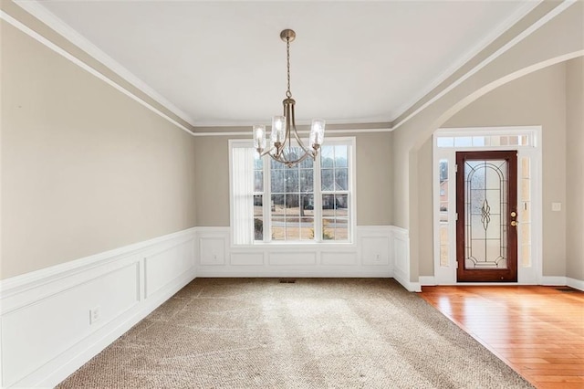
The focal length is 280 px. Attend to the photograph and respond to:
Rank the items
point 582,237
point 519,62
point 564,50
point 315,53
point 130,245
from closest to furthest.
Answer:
point 564,50 → point 519,62 → point 315,53 → point 130,245 → point 582,237

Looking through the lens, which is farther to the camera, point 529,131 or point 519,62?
point 529,131

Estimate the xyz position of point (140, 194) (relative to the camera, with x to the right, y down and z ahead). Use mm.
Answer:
(-1716, 5, 3215)

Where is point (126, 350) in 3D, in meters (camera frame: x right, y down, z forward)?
(-1.51, 1.42, 2.58)

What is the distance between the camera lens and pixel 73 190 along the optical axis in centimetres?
226

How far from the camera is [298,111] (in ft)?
14.1

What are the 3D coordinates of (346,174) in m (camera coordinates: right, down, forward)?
(0.95, -0.34, 4.94)

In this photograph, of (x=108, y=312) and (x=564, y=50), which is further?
(x=108, y=312)

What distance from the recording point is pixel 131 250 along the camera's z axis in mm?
3002

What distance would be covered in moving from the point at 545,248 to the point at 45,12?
253 inches

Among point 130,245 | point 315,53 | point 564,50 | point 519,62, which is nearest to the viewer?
point 564,50

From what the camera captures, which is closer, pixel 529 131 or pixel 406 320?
pixel 406 320

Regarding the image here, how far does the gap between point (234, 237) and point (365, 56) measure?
3.50 m

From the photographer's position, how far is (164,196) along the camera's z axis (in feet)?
12.4

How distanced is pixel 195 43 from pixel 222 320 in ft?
9.19

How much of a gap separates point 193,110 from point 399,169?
3278 mm

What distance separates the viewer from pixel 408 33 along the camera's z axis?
2262 mm

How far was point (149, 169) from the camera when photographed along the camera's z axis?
3406 mm

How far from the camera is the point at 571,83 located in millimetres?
4191

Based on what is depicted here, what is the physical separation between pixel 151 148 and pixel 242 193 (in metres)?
1.80

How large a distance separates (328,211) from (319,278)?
1.16m

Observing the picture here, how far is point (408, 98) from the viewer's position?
12.5 ft

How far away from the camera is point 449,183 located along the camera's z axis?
14.3ft
